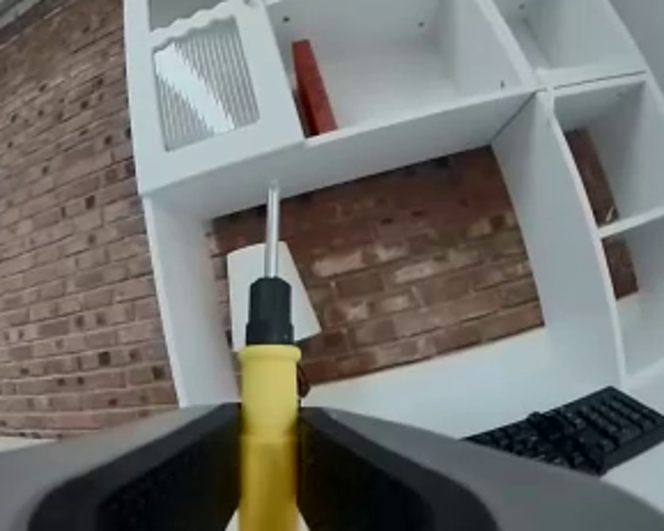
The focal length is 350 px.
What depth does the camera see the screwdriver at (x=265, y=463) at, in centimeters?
Close to 10.9cm.
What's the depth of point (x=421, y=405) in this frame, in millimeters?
679mm from the camera.
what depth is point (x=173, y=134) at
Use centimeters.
It's about 53.3cm away.
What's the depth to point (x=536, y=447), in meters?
I'd estimate 0.378m.
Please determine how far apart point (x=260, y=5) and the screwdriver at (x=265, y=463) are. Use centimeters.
My estimate is 70.1cm.
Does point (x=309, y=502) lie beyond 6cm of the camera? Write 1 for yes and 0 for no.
1
